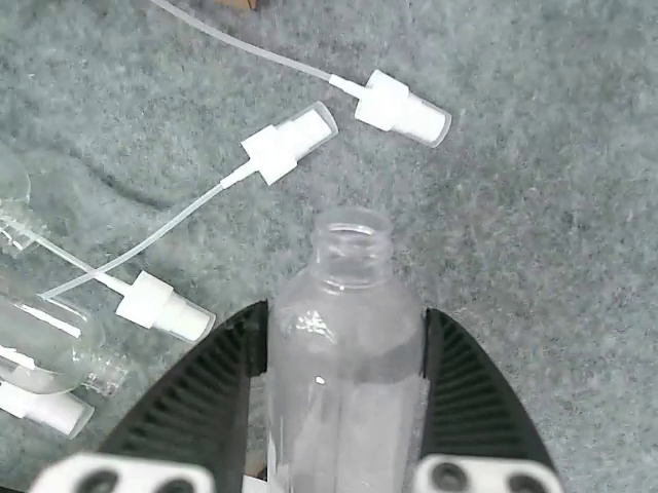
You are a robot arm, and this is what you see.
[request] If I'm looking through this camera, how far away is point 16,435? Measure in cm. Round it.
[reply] 24
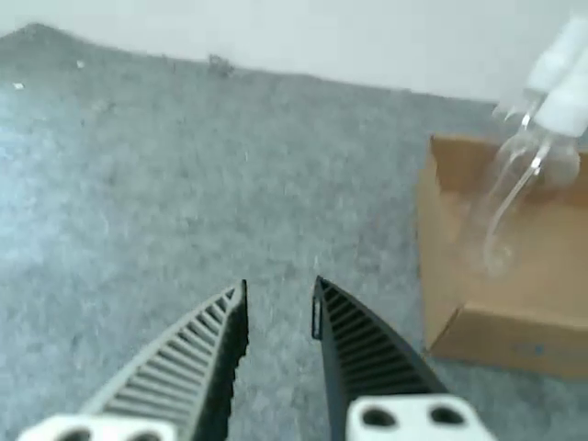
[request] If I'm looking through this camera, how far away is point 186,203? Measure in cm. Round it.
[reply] 28
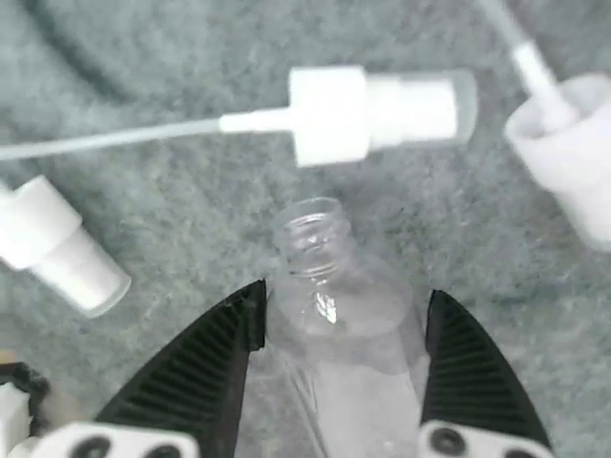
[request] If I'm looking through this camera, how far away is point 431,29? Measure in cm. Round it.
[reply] 11
